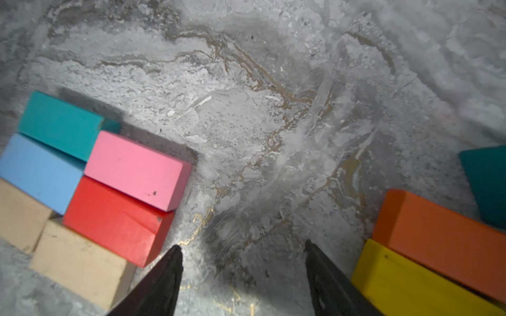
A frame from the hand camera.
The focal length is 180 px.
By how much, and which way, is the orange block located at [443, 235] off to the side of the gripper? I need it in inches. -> right: 3.9 in
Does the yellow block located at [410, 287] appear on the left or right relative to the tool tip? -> right
